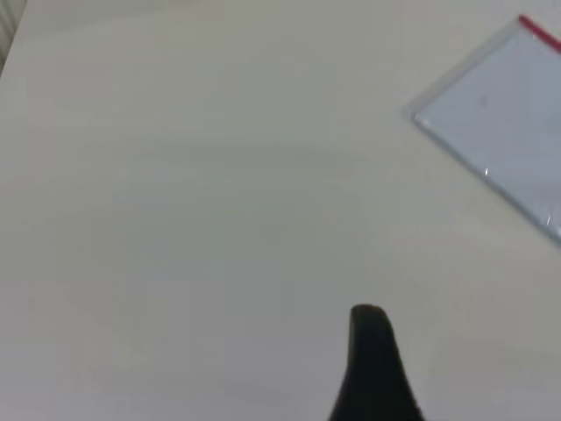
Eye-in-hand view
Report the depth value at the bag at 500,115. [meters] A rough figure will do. The bag at 500,115 has a depth from the camera of 0.61 m.
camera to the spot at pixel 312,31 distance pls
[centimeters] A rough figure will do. The z-distance from the camera to the spot at pixel 312,31 is 65 cm.
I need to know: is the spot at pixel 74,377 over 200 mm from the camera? yes
